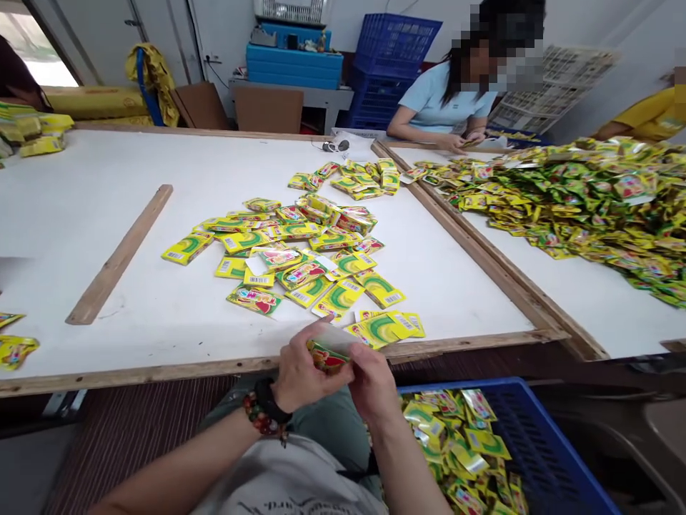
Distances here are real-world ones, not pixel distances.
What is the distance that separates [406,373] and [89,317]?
115.4cm

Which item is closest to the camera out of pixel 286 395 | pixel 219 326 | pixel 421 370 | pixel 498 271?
pixel 286 395

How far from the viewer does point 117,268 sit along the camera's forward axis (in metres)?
0.35

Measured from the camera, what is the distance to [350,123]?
235.8 centimetres

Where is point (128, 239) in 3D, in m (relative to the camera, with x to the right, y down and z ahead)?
(-0.464, -0.052, 0.400)

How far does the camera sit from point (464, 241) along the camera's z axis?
0.68 m

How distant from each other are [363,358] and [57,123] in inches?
45.59

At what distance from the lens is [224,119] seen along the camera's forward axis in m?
1.98

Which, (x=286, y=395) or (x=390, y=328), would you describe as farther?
(x=390, y=328)

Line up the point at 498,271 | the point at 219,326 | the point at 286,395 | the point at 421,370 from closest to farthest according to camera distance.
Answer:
the point at 286,395 → the point at 219,326 → the point at 498,271 → the point at 421,370

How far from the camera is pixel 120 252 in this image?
0.38m

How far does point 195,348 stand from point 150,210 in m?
0.44

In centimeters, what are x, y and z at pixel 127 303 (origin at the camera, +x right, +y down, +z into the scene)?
(-39.1, 11.2, 33.5)

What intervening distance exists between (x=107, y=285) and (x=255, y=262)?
0.27m

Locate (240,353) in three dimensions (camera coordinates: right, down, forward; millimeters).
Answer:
(-166, 205, 332)

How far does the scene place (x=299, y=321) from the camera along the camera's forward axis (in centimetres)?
39.2

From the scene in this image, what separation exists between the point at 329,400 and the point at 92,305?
505mm

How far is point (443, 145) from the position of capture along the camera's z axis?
1.14 meters

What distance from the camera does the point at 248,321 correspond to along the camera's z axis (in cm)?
37.1

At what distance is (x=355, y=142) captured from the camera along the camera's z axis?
1.05 meters

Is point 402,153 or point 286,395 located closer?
point 286,395

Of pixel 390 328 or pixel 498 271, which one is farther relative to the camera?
pixel 498 271

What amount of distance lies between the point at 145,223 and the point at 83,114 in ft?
5.39
